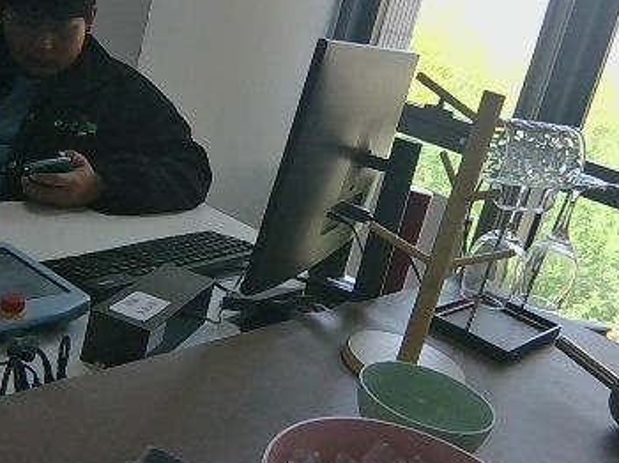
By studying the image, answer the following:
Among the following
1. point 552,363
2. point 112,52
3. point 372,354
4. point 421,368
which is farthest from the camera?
point 112,52

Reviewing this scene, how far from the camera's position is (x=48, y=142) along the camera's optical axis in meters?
1.638

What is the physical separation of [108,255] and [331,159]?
1.418ft

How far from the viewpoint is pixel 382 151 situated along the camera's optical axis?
1.287m

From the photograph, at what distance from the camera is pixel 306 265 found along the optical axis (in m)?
1.143

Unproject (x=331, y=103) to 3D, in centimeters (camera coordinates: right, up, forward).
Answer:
(2.7, 15.7, 100.0)

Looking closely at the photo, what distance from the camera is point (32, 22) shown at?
1593 mm

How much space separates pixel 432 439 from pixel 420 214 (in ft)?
2.714

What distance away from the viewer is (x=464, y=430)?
81.1 centimetres

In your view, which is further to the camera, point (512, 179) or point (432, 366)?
point (432, 366)

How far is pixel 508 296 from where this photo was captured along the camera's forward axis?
1.189 m

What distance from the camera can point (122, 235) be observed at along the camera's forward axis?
1469mm

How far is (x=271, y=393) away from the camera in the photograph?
837mm

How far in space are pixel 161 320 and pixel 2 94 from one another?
34.04 inches

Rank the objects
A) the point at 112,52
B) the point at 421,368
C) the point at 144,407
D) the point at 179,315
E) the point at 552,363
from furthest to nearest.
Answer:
the point at 112,52
the point at 552,363
the point at 179,315
the point at 421,368
the point at 144,407

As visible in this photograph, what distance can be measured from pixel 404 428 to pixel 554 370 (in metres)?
0.558

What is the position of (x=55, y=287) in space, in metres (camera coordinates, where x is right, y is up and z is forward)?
(-0.339, -0.074, 1.099)

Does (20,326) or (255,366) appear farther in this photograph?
(20,326)

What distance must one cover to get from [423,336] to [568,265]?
35.9 centimetres

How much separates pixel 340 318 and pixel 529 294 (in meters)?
0.304

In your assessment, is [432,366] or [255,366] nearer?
[255,366]

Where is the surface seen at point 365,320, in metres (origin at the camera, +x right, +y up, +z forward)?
(0.074, -0.119, 1.104)

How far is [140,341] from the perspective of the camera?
38.67 inches
